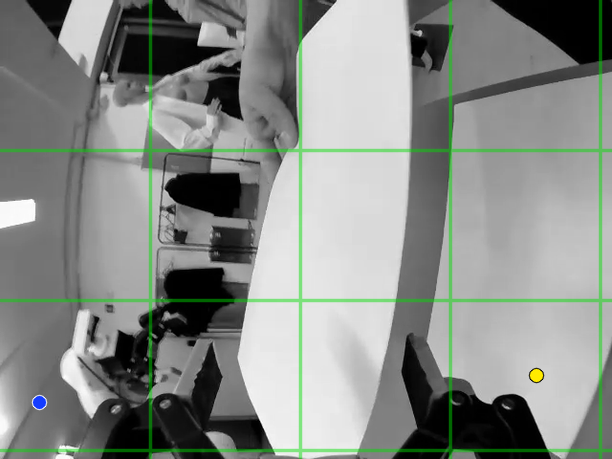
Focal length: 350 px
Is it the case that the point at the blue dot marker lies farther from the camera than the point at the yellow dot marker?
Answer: yes
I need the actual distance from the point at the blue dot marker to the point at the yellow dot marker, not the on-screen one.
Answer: 4.11 metres
